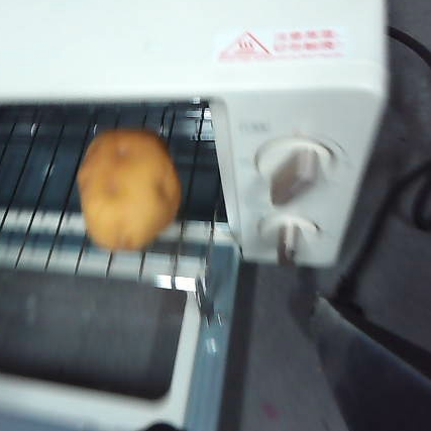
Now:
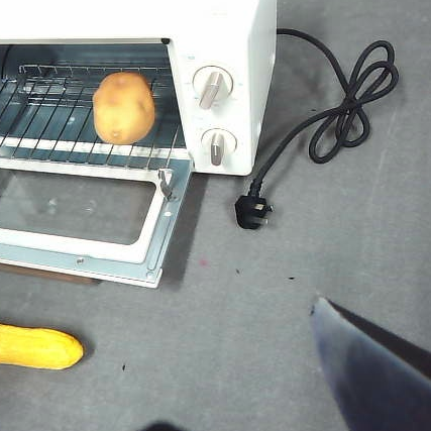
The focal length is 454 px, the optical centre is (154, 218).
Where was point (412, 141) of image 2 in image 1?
out of view
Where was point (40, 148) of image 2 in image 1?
[10, 227]
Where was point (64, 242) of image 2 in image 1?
[53, 400]
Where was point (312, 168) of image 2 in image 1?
[416, 238]
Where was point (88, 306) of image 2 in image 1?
out of view
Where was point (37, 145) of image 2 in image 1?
[5, 221]
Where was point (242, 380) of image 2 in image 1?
out of view
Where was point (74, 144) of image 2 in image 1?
[60, 220]
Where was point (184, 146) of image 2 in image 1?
[225, 225]
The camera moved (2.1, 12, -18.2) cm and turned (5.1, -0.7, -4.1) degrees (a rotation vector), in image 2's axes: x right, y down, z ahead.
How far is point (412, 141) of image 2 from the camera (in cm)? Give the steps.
Same point in image 1: out of view, so can't triangulate
Estimated depth ~ 52.3 cm
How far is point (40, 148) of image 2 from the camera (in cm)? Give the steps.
Same point in image 1: (10, 227)
Lens distortion: small
Corrected for the turn = (10, 227) rotated by (-5.1, 0.7, 4.1) degrees = (14, 257)
Parallax in y = 257 - 148 = 109 px
Pixels from centre = 257 - 218 = 39 px
Depth = (focal length * move down - pixels from centre * move ahead) / parallax = (454 * 12 - 39 * (-18.2)) / 109 = (5448 - (-709.8)) / 109 = 6157.8 / 109 = 56.5 cm
